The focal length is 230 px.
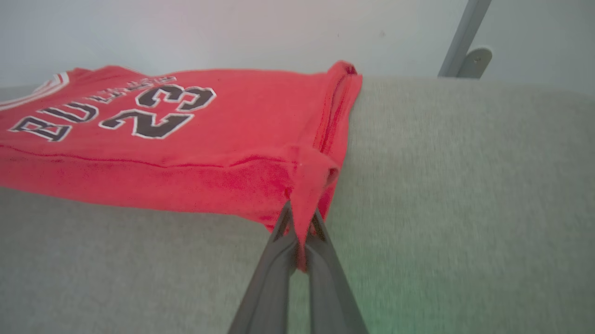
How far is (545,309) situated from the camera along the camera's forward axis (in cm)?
12.5

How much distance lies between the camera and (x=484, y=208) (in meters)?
0.163

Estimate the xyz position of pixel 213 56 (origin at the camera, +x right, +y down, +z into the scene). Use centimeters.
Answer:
(-14.8, -19.7, 40.3)

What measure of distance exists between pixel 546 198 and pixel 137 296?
306 mm

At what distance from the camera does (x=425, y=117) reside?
0.209 meters

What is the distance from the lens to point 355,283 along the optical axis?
0.144 m

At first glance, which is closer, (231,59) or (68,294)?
(68,294)

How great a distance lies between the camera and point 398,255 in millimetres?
152

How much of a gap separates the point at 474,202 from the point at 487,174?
30mm

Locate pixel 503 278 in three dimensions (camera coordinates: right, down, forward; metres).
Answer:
(0.131, 0.070, 0.137)

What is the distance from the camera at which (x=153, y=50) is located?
405 mm

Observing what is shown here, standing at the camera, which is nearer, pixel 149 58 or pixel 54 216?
pixel 54 216

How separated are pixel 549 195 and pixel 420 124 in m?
0.108

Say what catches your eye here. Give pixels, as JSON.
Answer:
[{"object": "red garment", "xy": [209, 130]}, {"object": "grey metal bar", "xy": [465, 41]}]

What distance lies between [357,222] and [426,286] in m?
0.057

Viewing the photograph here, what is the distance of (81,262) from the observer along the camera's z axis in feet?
0.564

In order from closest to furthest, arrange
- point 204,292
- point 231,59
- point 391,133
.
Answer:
point 204,292 → point 391,133 → point 231,59

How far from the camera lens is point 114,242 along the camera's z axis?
17.7 cm
